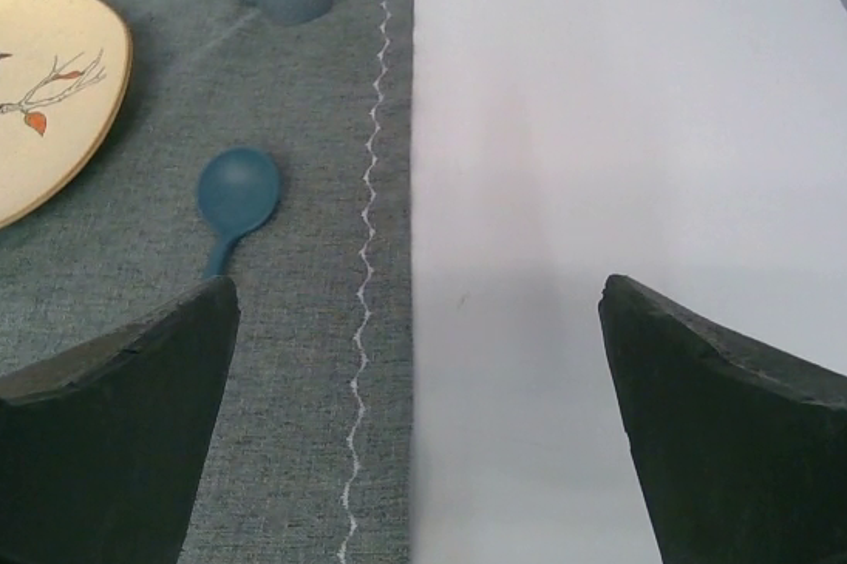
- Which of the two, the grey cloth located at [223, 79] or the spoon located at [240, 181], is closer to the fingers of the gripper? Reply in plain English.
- Of the grey cloth located at [223, 79] and the spoon located at [240, 181], the one with less distance to the fingertips is the spoon.
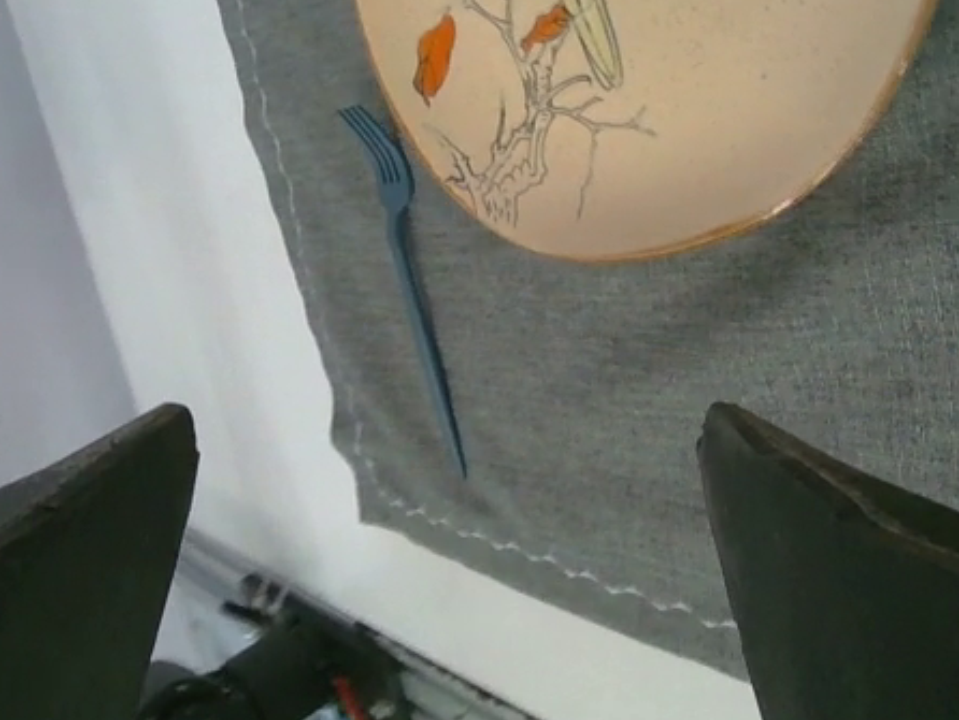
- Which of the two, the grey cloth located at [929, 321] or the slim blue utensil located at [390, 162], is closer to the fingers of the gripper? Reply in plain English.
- Of the grey cloth located at [929, 321] and the slim blue utensil located at [390, 162], the one with less distance to the fingertips is the grey cloth.
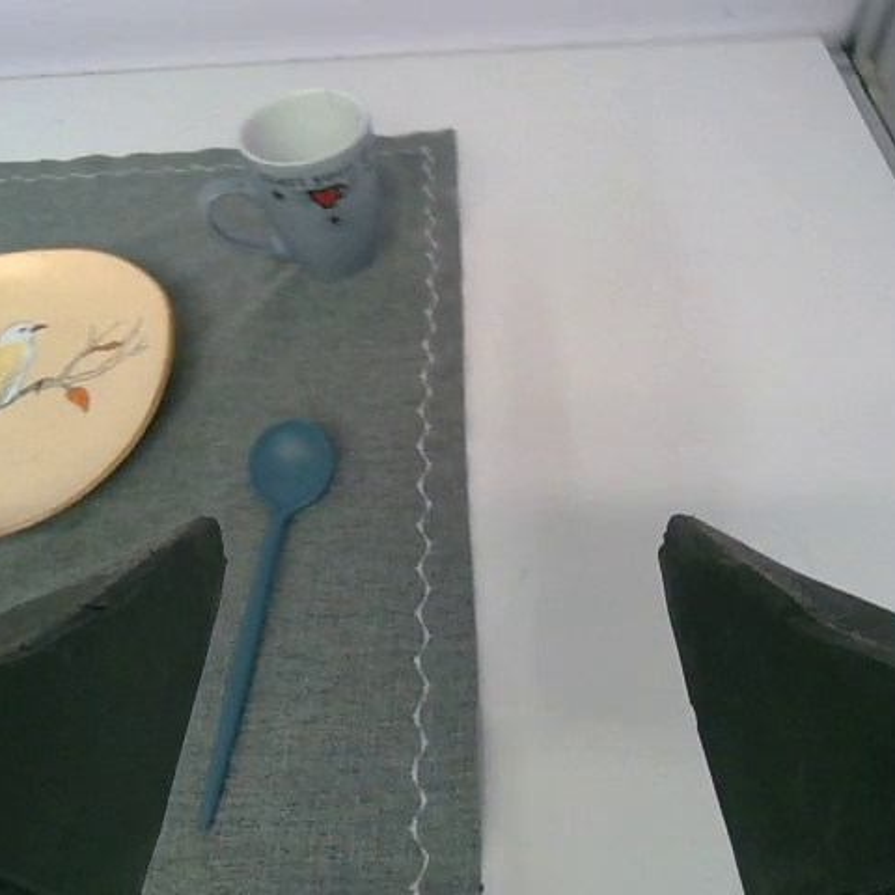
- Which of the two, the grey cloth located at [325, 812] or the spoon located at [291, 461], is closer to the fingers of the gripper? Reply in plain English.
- Of the grey cloth located at [325, 812] and the spoon located at [291, 461], the one with less distance to the fingertips is the grey cloth.
